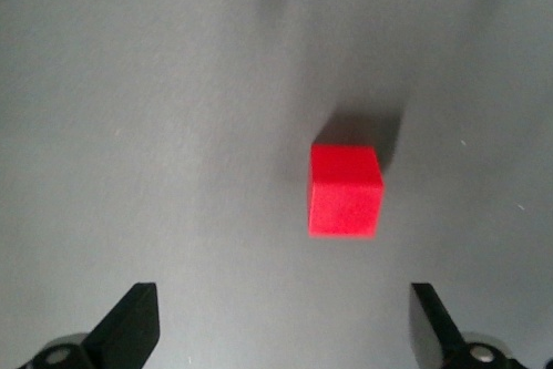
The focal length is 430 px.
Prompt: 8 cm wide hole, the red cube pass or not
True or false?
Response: True

